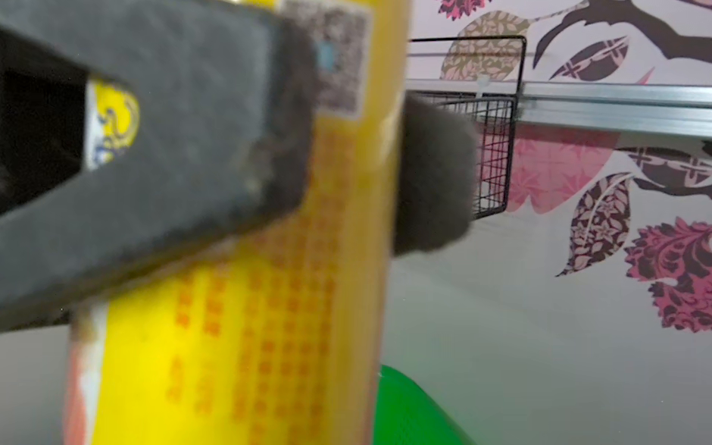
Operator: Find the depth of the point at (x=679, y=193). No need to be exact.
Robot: Around 17 inches
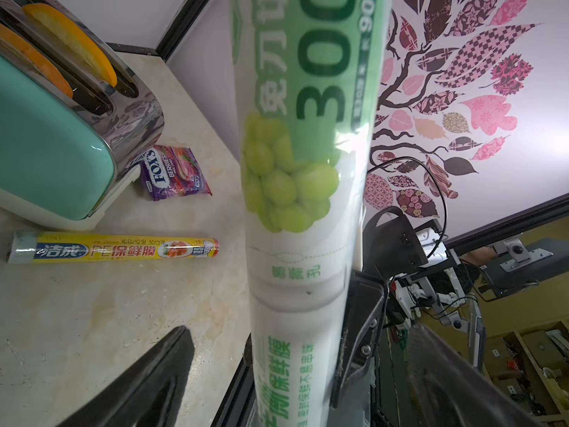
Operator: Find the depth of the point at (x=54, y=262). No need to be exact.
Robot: Around 14 inches
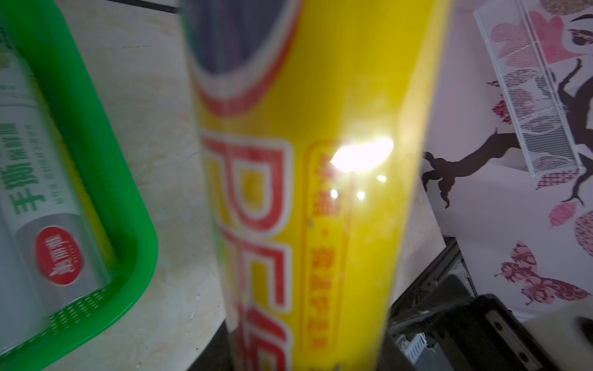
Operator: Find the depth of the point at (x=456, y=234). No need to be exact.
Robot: Around 29 inches
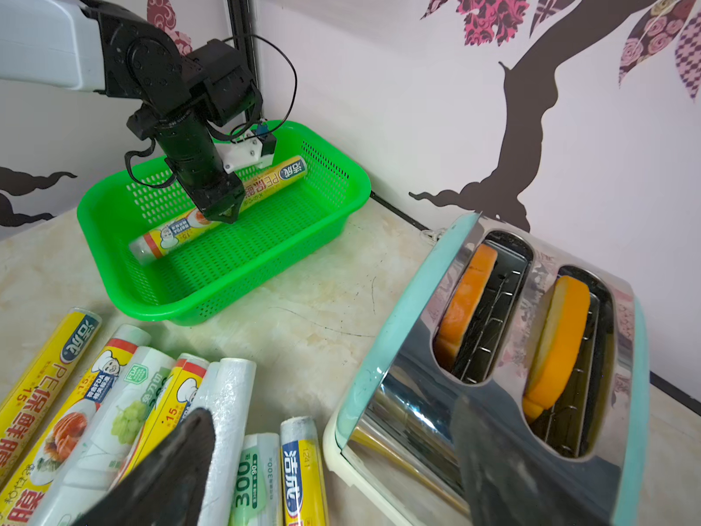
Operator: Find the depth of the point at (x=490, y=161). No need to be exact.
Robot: Around 18 inches
